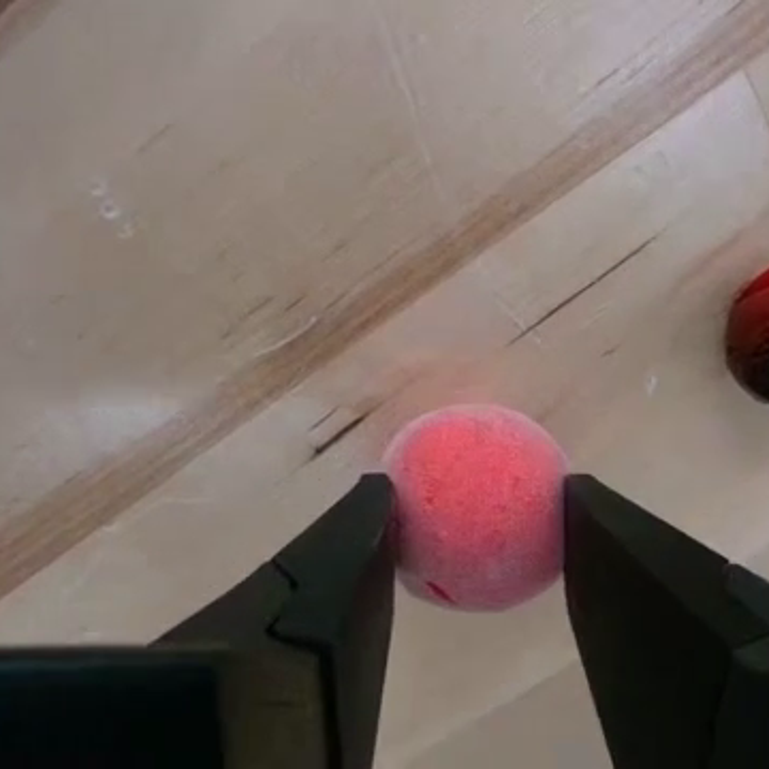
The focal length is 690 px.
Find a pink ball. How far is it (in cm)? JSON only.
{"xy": [475, 462], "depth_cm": 10.2}
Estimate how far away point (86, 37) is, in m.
0.09
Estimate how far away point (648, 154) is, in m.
0.11
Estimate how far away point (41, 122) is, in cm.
9.7
